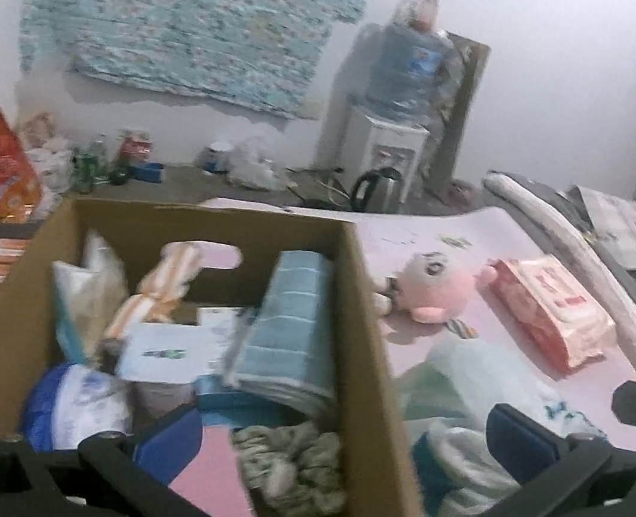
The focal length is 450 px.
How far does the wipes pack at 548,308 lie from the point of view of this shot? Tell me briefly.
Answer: It's 500 millimeters away.
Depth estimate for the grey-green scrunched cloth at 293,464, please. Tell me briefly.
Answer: About 289 millimeters.
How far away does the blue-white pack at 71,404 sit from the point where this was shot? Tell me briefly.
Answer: It's roughly 270 millimeters from the lens.
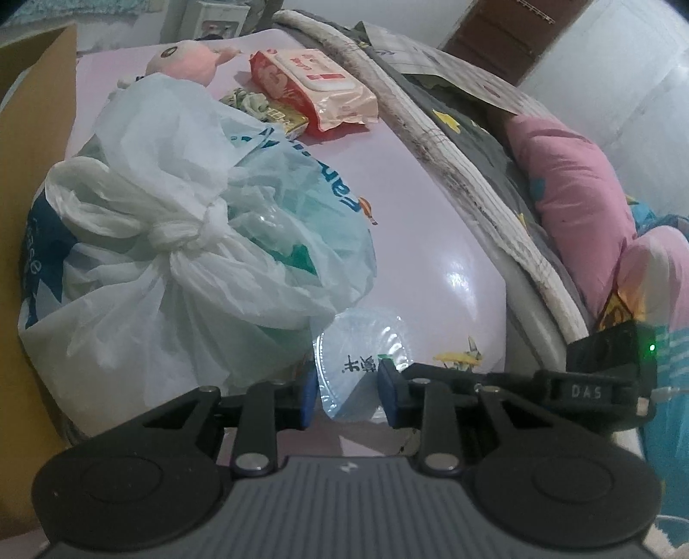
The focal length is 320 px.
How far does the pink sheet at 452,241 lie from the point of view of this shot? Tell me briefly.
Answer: It's 356 millimeters away.
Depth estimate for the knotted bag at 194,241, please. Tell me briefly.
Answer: About 117 millimeters.
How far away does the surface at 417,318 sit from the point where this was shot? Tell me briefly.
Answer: It's roughly 277 millimeters from the lens.
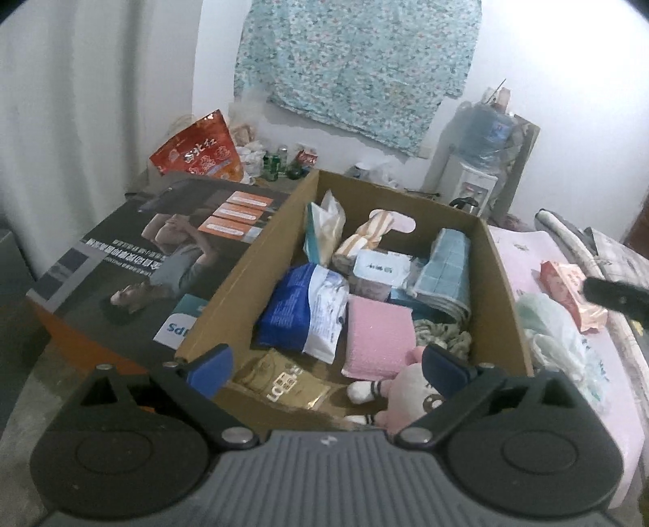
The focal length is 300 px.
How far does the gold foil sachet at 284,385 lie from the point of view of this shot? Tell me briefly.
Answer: It's 267 millimeters away.
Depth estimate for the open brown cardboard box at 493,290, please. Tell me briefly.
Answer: About 329 millimeters.
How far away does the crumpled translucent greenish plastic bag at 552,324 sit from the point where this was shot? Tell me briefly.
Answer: It's roughly 285 millimeters from the lens.
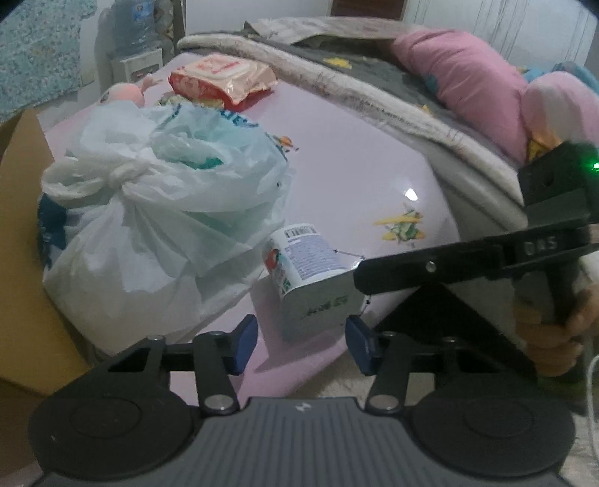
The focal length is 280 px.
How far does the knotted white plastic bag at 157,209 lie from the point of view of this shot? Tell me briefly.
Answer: It's 151 millimeters away.
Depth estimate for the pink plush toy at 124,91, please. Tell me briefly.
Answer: About 292 millimeters.
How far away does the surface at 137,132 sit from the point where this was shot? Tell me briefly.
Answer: It's roughly 153 millimeters from the lens.
